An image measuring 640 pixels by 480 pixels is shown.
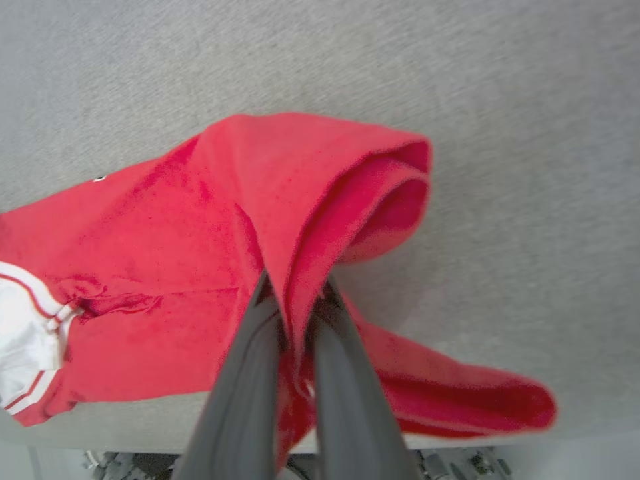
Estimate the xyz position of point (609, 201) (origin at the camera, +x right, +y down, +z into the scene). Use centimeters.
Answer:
(12.0, -1.6, 14.3)

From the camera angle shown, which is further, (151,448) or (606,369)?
(151,448)

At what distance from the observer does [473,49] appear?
151 millimetres

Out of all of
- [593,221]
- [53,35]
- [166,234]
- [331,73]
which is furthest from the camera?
[53,35]

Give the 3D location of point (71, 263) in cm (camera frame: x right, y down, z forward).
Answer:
(-18.4, 1.7, 22.5)

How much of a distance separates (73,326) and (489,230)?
11.07 inches

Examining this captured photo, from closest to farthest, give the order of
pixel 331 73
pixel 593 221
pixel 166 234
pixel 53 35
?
1. pixel 593 221
2. pixel 331 73
3. pixel 166 234
4. pixel 53 35

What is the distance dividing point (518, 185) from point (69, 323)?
0.301 m

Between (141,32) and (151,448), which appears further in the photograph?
(151,448)

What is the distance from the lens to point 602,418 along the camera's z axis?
14.9 cm

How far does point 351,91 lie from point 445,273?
102 millimetres

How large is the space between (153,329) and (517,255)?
0.211 metres

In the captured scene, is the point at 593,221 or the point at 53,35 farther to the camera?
the point at 53,35

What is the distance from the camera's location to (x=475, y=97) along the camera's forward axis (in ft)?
0.502

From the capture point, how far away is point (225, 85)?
18.6 centimetres

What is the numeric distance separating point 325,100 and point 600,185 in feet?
0.419

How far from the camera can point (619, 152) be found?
14.1cm

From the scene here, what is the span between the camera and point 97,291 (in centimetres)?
22.0

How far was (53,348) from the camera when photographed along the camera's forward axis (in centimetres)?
22.7

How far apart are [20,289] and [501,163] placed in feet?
1.118

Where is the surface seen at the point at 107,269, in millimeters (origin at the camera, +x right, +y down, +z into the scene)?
(-149, 20, 217)

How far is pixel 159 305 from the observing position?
0.207m

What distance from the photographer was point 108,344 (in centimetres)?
21.8
